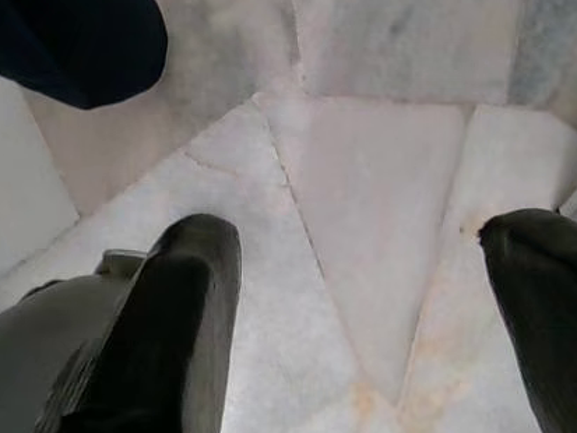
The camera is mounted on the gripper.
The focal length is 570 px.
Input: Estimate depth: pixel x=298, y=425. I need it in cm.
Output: 62.9cm.
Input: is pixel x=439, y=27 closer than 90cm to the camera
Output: Yes.
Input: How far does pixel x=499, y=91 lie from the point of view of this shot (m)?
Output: 0.624m.
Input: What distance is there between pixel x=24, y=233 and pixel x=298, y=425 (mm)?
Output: 360mm.
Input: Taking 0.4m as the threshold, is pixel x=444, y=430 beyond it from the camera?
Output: Yes.
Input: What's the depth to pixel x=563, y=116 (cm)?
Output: 62.8cm.
